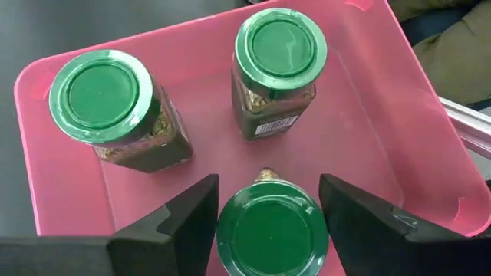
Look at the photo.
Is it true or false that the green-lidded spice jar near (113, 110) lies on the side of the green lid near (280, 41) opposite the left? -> false
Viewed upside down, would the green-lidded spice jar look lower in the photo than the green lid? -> no
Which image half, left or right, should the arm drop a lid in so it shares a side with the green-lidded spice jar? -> left
